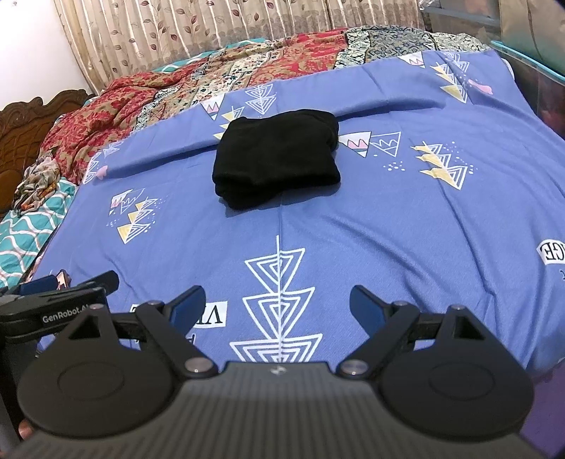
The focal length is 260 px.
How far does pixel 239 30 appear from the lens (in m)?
1.06

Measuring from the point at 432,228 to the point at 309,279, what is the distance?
0.17 m

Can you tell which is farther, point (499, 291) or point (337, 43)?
point (337, 43)

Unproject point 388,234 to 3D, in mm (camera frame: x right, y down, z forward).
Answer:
(136, 10, 304)

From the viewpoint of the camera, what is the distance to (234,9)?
961 millimetres

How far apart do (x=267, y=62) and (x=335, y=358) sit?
0.81m

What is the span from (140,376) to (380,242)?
0.29 m

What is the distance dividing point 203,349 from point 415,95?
2.145ft

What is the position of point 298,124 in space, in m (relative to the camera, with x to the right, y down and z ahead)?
(0.036, -0.169, 0.415)

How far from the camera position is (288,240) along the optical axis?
354mm

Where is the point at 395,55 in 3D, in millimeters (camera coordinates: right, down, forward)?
(330, -477, 565)

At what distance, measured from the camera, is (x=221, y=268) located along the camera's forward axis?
1.163 ft

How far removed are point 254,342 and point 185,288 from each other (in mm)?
137

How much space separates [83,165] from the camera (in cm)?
76.7

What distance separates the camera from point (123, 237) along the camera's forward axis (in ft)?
1.51

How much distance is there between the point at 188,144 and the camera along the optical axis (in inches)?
24.93

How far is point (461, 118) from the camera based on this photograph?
0.45 m

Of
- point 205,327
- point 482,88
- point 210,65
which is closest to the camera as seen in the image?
point 205,327

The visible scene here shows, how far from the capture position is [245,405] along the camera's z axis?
4.1cm

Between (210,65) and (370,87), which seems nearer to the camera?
(370,87)

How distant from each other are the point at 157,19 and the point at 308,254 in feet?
4.79

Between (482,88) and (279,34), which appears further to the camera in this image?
(279,34)

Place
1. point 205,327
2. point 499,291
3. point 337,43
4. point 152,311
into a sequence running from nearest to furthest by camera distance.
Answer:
point 152,311, point 499,291, point 205,327, point 337,43
